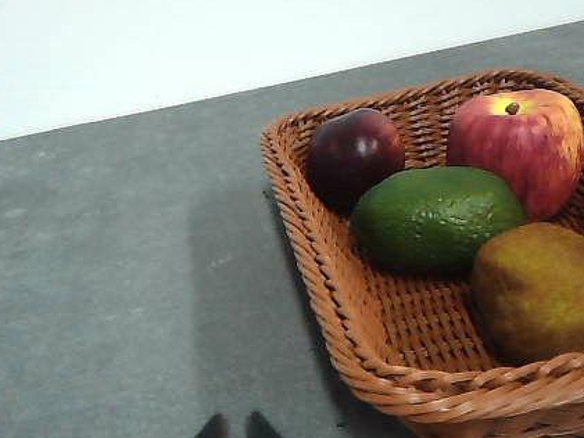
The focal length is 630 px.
For a 0.04 m opening, is the green fruit at 423,221 narrow enough?
Answer:
No.
Next: overall length of the green fruit at 423,221.
Answer:
0.084 m.
Taking depth into account, what's the distance between the wicker basket at 404,343 and the red apple at 525,135?
Answer:
0.129 m.
